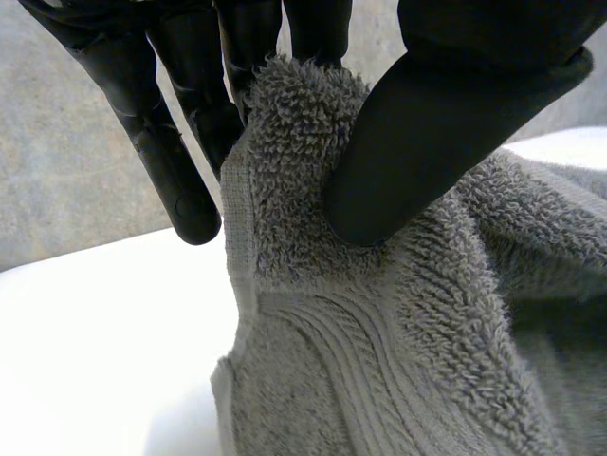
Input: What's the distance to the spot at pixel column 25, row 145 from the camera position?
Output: Around 55.3 centimetres.
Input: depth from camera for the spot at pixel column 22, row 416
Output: Around 25.9 centimetres.
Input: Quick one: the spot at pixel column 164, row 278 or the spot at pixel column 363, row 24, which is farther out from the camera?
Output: The spot at pixel column 363, row 24.
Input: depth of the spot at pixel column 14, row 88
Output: Around 53.0 centimetres.
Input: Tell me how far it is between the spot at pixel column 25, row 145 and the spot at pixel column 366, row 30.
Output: Around 58.1 centimetres.
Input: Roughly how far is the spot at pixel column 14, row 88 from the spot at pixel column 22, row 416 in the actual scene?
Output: Around 48.2 centimetres.
